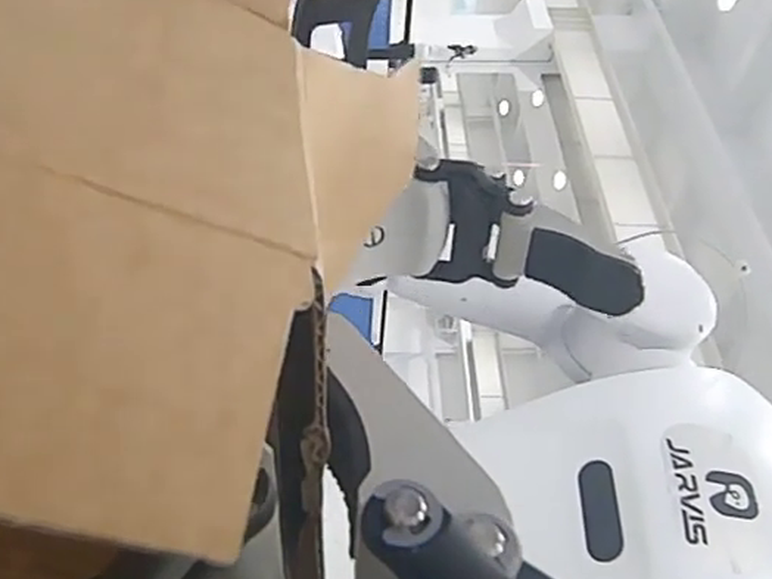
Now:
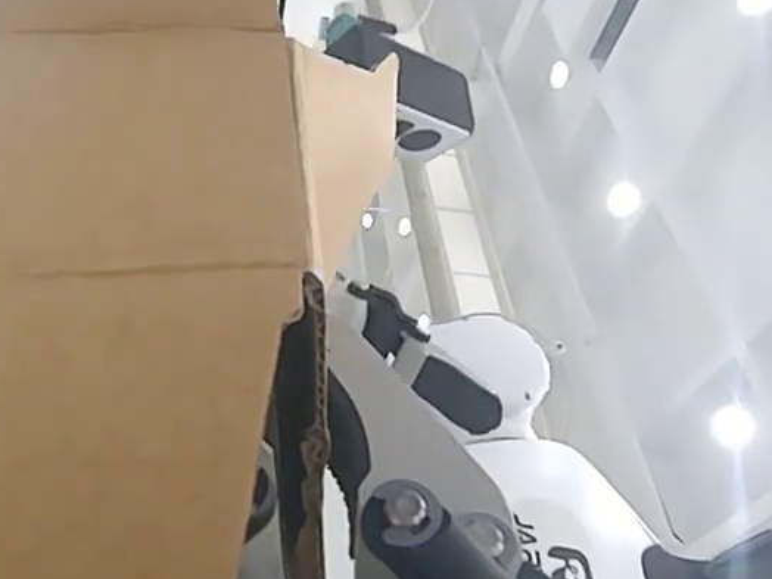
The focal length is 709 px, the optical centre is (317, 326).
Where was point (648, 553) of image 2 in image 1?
out of view
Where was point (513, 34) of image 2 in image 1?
out of view
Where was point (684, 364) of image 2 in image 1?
out of view
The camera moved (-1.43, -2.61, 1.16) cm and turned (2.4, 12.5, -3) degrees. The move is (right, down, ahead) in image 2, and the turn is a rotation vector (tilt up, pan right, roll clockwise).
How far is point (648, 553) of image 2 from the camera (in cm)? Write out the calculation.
Same point in image 1: out of view, so can't triangulate
Estimated depth ≈ 52.2 cm
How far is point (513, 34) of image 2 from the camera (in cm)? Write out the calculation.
Same point in image 1: out of view, so can't triangulate
Estimated depth ≈ 590.4 cm
